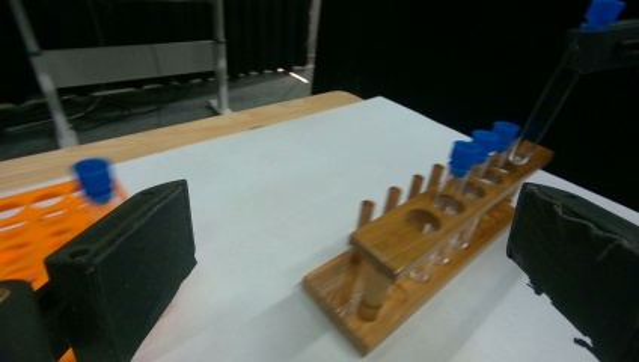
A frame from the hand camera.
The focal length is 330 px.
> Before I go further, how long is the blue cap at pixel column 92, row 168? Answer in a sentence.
The object referred to as the blue cap at pixel column 92, row 168 is roughly 2.1cm long.
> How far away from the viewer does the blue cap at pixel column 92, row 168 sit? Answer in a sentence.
The estimated depth of the blue cap at pixel column 92, row 168 from the camera is 15.4cm.
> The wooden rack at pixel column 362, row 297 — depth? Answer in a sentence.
The distance between the camera and the wooden rack at pixel column 362, row 297 comes out to 21.3cm.
